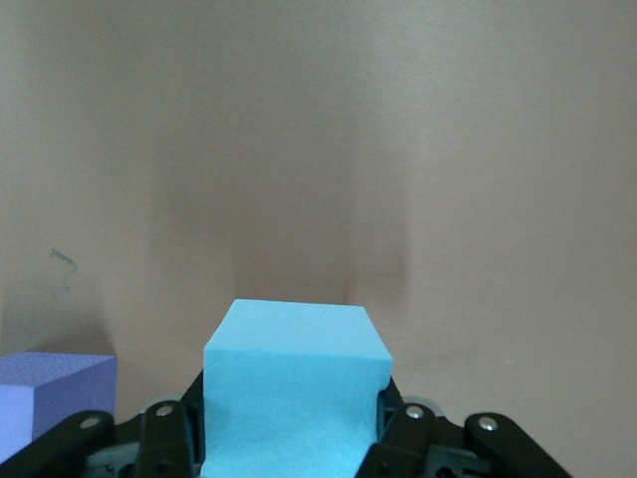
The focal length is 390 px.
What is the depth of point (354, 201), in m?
0.220
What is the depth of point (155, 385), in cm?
22.2
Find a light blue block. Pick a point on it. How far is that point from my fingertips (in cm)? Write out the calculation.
Where the fingertips would meet: at (297, 389), depth ≈ 16.4 cm
Light blue block: at (297, 372), depth ≈ 11.9 cm
Forward = object depth − fingertip depth = 11.9 − 16.4 = -4.5 cm
Right of the fingertips ≈ 0.3 cm
Down from the fingertips ≈ -2.2 cm
Straight-line distance = √(forward² + right² + down²) = √((-4.5)² + 0.3² + (-2.2)²) = 5.0 cm
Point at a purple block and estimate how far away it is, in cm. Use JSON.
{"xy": [45, 387], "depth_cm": 17.2}
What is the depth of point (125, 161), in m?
0.232
